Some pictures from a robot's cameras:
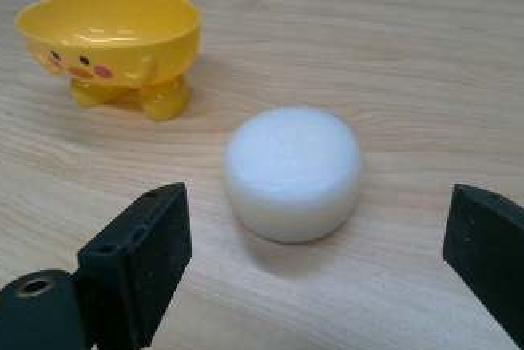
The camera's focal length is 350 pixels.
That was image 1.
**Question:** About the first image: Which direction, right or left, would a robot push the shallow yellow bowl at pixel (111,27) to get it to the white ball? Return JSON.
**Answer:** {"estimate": "right"}

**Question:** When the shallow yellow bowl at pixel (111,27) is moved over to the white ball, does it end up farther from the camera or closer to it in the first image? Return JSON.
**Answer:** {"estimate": "closer"}

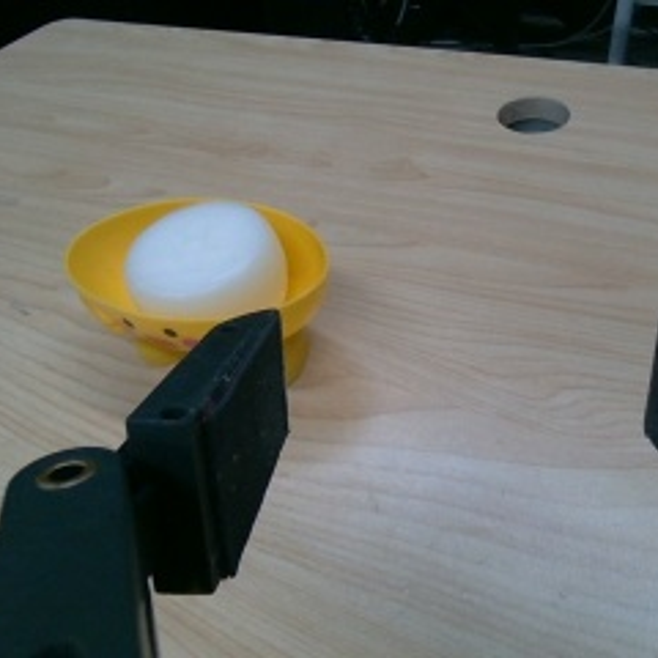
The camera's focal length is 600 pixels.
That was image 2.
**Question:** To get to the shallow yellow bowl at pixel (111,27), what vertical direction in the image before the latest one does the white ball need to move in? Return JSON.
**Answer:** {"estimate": "up"}

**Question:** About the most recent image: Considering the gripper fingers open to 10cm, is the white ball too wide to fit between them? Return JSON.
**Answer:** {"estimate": false}

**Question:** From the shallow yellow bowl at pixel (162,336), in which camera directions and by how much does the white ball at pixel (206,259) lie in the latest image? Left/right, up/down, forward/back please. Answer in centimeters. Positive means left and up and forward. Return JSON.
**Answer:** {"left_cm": -1.7, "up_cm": 3.1, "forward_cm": 0.1}

